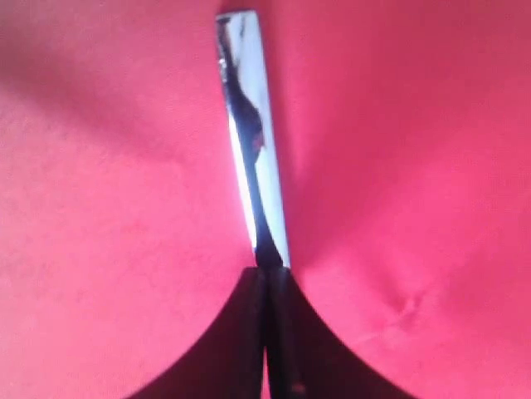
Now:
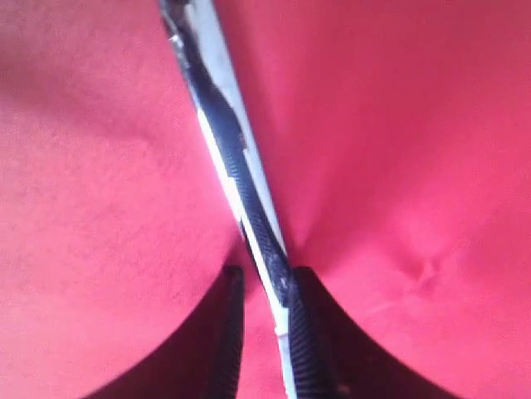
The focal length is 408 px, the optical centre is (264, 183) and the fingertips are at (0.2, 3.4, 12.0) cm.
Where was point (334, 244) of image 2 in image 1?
[328, 269]
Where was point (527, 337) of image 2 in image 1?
[494, 379]
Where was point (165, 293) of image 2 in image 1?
[172, 307]
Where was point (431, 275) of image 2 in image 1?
[412, 310]
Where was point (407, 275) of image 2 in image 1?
[390, 307]
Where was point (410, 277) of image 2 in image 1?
[393, 309]
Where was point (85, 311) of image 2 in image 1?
[95, 320]
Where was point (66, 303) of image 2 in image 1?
[80, 313]
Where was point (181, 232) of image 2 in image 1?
[196, 251]
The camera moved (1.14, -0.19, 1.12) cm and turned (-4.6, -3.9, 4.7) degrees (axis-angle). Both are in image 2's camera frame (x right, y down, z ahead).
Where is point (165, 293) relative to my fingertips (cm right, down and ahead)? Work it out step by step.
Match in image 1: (172, 307)
Lens distortion: small
Without the rotation = (172, 307) rotated by (4.6, 3.9, -4.7) degrees = (211, 276)
Disparity in x = 211 - 165 = 46 px
Pixels from centre = 211 - 264 = -53 px
Depth = (focal length · move right - pixels from centre · move ahead) / disparity = (408 · 1.14 - (-53) · 1.12) / 46 = (465.12 - (-59.36)) / 46 = 524.48 / 46 = 11.4 cm
Right of the camera = (x - centre x) · depth / focal length = (165 - 264) · 11.4 / 408 = -2.8 cm
Down from the camera = (y - centre y) · depth / focal length = (293 - 183) · 11.4 / 408 = 3.1 cm
Offset = (right, down, depth) - fingertips = (-2.8, 3.1, 11.4) - (0.2, 3.4, 12.0) = (-3.0, -0.3, -0.6) cm
Between the fingers? maybe
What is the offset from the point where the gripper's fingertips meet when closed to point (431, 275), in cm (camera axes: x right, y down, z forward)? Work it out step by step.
Match in image 1: (412, 310)
Lens distortion: small
Without the rotation = (412, 310) rotated by (4.6, 3.9, -4.7) degrees = (450, 264)
Disparity in x = 450 - 431 = 19 px
Pixels from centre = 450 - 264 = 186 px
Depth = (focal length · move right - pixels from centre · move ahead) / disparity = (408 · 1.14 - 186 · 1.12) / 19 = (465.12 - 208.32) / 19 = 256.8 / 19 = 13.5 cm
Right of the camera = (x - centre x) · depth / focal length = (431 - 264) · 13.5 / 408 = 5.5 cm
Down from the camera = (y - centre y) · depth / focal length = (275 - 183) · 13.5 / 408 = 3.0 cm
Offset = (right, down, depth) - fingertips = (5.5, 3.0, 13.5) - (0.2, 3.4, 12.0) = (5.3, -0.4, 1.5) cm
Between the fingers? no
